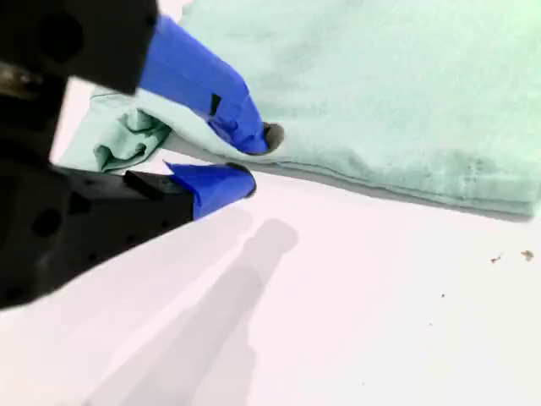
(1) camera to the surface at [478, 206] distance pls
Use a full sentence.
Solution: The estimated depth of the surface at [478, 206] from the camera is 11.8 cm.
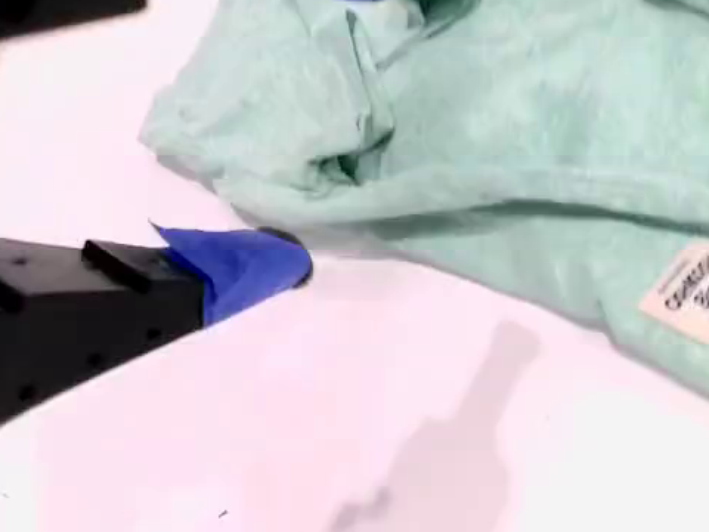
(2) camera to the surface at [449, 377] distance pls
Use a full sentence.
Solution: The estimated depth of the surface at [449, 377] from the camera is 20.6 cm.
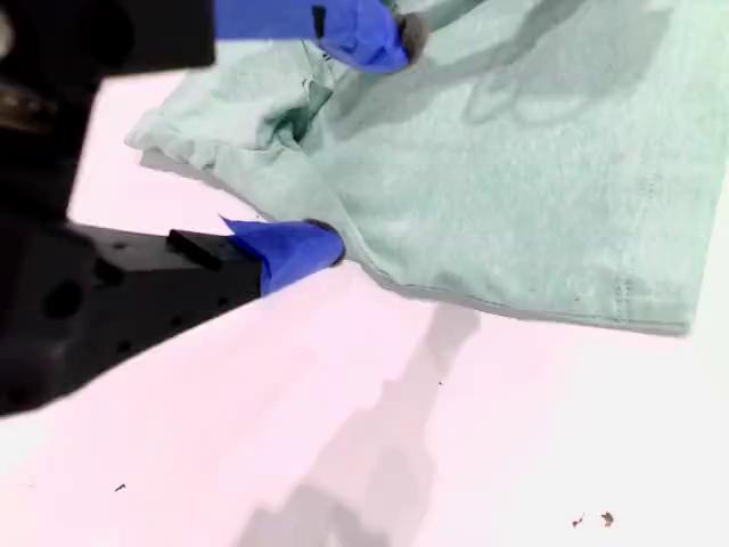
(3) camera to the surface at [188, 480] distance pls
Use a full sentence.
Solution: The estimated depth of the surface at [188, 480] from the camera is 18.3 cm.
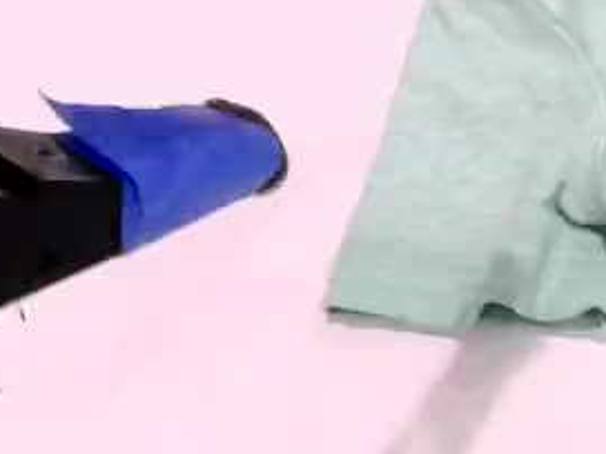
(4) camera to the surface at [397, 343] distance pls
Use a full sentence.
Solution: The estimated depth of the surface at [397, 343] from the camera is 19.1 cm.
